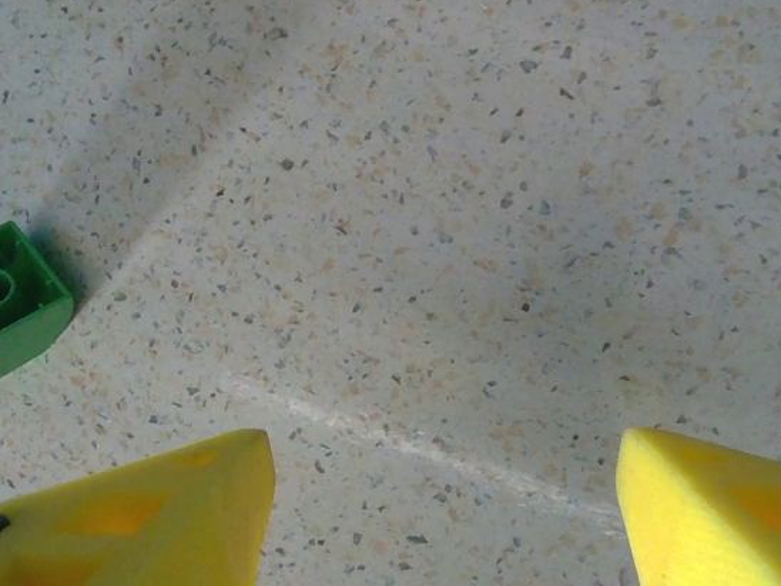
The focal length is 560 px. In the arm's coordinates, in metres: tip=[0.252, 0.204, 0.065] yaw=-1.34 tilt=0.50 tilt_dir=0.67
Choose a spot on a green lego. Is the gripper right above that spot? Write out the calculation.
Green lego: pixel (26, 307)
Spot straight below the gripper: (490, 378)
Error right in the picture: about -0.139 m
Error up in the picture: about 0.017 m
Picture right, in the arm's axes = (cos(yaw), sin(yaw)) = (cos(-1.34), sin(-1.34)) = (0.229, -0.973)
Picture up, in the arm's axes = (-sin(yaw), cos(yaw)) = (0.973, 0.229)
Move = error right * picture right + error up * picture up = -0.139 * (0.229, -0.973) + 0.017 * (0.973, 0.229) = (-0.015, 0.139) m
Target = tip + move = (0.252, 0.204) + (-0.015, 0.139) = (0.237, 0.343) m
Length of the move = sqrt((-0.015)^2 + 0.139^2) = 0.140 m
Lined up (within 0.02 m)? 0.140 >= 0.02, so no
